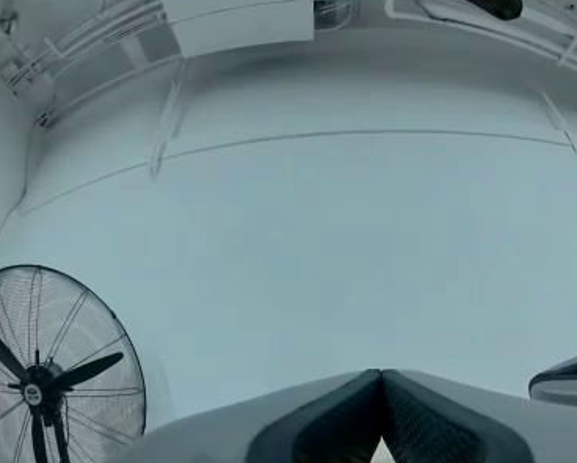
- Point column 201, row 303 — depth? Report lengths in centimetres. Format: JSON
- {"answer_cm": 88}
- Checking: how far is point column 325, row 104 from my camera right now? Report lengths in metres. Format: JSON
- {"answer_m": 1.24}
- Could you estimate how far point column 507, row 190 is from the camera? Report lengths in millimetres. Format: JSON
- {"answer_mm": 807}
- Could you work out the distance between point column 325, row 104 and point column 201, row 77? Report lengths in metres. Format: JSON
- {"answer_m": 1.01}
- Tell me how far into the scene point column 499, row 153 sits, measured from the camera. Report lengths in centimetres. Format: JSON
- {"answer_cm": 91}
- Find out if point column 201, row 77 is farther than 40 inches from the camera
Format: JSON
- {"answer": true}
